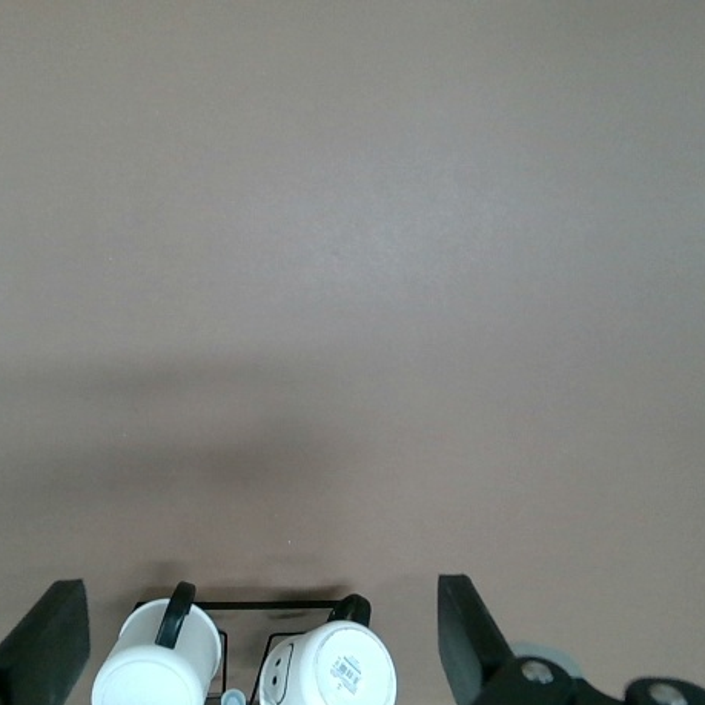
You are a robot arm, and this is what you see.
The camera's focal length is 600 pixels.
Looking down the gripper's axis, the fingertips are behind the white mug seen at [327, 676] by 268 mm.
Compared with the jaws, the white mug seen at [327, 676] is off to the right.
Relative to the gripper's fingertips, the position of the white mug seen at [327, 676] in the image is lower.
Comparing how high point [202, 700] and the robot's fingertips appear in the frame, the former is lower.
